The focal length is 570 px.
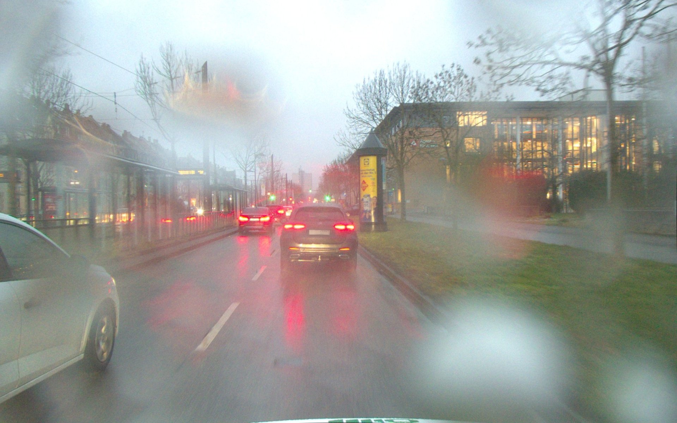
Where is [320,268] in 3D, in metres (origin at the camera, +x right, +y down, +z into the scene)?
(-0.53, 1.31, 12.86)

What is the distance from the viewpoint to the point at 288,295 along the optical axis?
41.8 feet

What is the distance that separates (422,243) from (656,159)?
1268 centimetres

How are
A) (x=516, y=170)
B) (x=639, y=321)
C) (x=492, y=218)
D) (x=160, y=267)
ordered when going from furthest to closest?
(x=516, y=170), (x=492, y=218), (x=160, y=267), (x=639, y=321)

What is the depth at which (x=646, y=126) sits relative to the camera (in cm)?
2651

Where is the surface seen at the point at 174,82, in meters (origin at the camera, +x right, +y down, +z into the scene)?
(-7.11, -5.01, 23.86)

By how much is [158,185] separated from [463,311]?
16101mm

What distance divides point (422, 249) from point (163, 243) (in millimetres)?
8682

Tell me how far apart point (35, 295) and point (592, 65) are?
11885mm

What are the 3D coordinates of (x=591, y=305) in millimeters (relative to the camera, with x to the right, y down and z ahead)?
(3386, 1270, 7776)

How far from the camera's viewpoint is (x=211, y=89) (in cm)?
2374

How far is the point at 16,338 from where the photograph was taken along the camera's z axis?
12.2 ft

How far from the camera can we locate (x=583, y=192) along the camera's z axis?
41.1 meters

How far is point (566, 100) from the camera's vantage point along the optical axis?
12694 mm

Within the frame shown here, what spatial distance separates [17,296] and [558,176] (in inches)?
1689

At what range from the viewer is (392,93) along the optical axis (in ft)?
124

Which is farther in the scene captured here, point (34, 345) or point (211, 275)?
point (211, 275)

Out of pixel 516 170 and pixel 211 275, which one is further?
pixel 516 170

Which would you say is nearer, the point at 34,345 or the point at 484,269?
the point at 34,345

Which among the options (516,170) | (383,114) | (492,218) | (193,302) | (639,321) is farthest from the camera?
(516,170)

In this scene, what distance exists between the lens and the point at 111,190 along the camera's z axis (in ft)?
48.0

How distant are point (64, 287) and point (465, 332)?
4437mm

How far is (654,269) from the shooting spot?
35.7 ft
